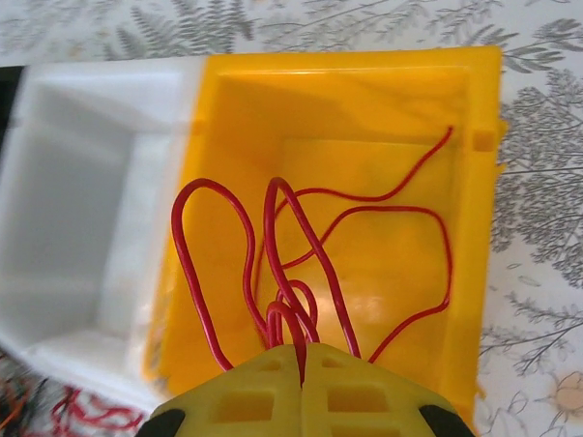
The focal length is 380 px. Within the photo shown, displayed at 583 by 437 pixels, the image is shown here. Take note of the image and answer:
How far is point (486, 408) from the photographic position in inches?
6.95

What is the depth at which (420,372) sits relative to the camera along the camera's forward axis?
18.6 centimetres

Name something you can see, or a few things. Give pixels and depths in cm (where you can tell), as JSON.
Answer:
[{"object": "red cable", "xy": [308, 231]}, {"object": "yellow bin", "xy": [477, 182], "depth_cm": 12.3}]

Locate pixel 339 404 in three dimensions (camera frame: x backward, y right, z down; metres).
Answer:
(-0.073, 0.009, 0.036)

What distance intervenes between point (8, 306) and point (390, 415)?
22.9cm

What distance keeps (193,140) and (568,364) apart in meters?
0.196

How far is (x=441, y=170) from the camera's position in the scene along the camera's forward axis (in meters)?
0.198

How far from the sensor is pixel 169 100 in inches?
8.30

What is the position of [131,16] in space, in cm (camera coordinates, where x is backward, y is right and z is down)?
(-30.4, -13.0, -16.3)

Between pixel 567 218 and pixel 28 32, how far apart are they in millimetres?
446

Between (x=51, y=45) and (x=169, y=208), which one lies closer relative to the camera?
(x=169, y=208)

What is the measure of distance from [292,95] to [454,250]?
0.098m

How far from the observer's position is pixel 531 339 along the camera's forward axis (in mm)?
175

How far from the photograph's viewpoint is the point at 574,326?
170 millimetres

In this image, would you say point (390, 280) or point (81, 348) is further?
point (81, 348)

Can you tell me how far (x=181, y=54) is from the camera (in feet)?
0.914

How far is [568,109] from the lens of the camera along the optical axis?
18.4 cm

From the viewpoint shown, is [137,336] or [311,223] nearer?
[137,336]
